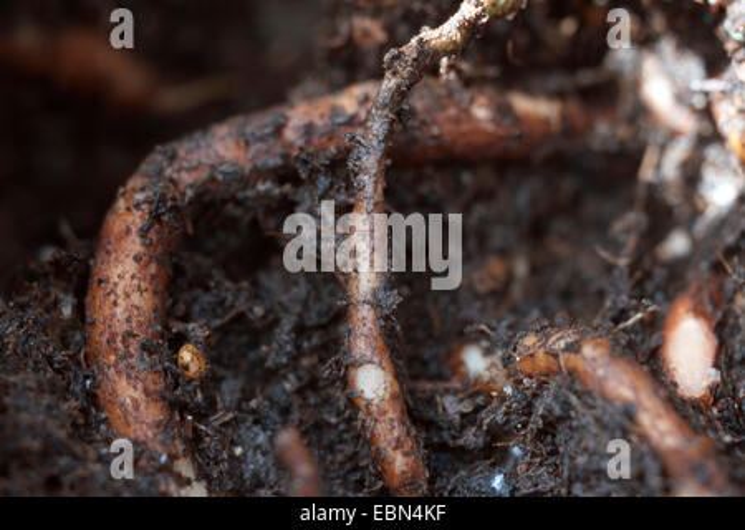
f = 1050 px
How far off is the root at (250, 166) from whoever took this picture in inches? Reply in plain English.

Its depth is about 4.7 in.

